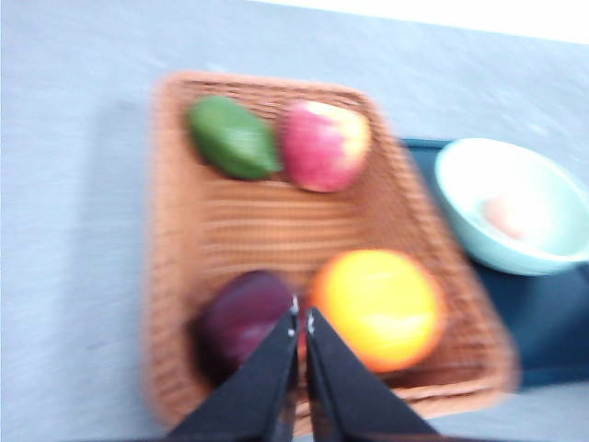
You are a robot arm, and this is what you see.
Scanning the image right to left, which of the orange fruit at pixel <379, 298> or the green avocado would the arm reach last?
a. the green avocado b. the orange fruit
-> a
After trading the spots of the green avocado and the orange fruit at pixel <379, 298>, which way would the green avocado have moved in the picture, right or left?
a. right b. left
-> a
